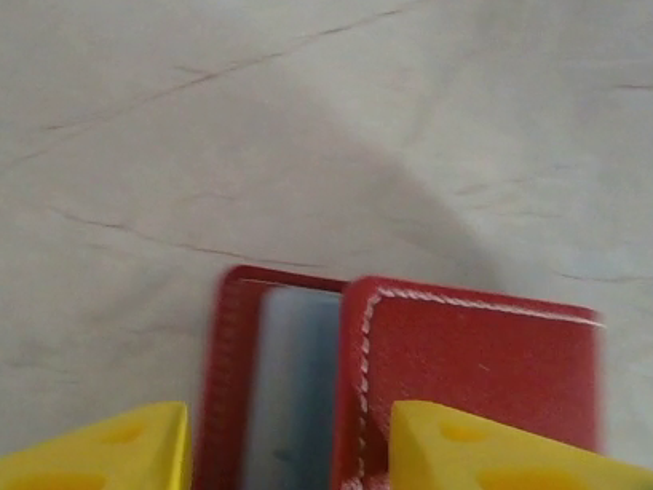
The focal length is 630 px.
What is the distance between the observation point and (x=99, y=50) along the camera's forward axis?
136mm

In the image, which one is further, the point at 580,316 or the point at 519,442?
the point at 580,316

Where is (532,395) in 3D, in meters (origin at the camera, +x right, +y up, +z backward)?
(0.036, -0.026, -0.115)

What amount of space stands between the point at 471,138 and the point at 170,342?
0.086 m

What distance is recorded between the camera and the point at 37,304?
12.6 cm

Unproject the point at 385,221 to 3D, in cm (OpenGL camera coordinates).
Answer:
(1.3, 0.6, -14.6)

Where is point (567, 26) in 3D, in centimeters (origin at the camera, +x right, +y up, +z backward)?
(6.4, 5.8, -16.7)

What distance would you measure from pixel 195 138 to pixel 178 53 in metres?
0.021

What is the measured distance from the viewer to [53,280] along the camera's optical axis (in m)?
0.127

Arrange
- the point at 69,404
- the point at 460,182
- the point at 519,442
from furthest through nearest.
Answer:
the point at 460,182, the point at 69,404, the point at 519,442

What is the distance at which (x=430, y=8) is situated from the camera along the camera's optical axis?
6.21 inches

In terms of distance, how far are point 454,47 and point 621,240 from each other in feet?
0.209

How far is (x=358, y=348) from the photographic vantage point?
9.8cm

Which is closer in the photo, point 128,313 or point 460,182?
point 128,313

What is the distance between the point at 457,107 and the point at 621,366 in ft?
0.240

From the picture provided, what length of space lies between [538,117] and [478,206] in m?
0.030

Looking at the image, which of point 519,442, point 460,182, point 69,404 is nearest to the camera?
point 519,442

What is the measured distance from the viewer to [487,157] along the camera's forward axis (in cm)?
15.5

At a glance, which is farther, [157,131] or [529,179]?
[529,179]

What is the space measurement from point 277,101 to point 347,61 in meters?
0.021

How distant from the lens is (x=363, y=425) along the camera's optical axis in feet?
0.323

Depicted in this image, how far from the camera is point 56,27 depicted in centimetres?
13.4

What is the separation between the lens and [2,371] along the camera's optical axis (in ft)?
0.401
